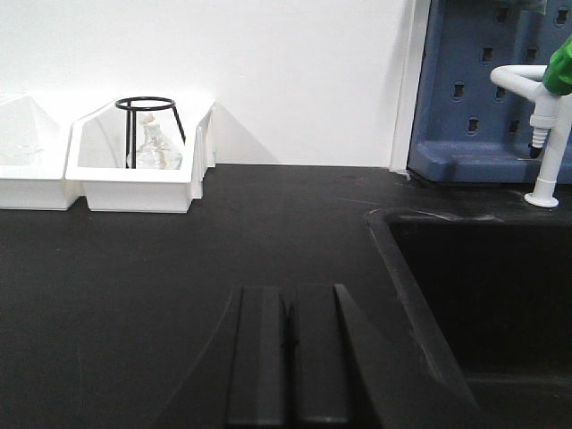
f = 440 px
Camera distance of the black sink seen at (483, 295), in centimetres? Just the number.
63.0
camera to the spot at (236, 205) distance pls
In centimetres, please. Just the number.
62.6
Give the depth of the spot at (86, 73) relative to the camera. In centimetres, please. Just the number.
72.9
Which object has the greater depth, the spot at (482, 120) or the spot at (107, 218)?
spot at (482, 120)
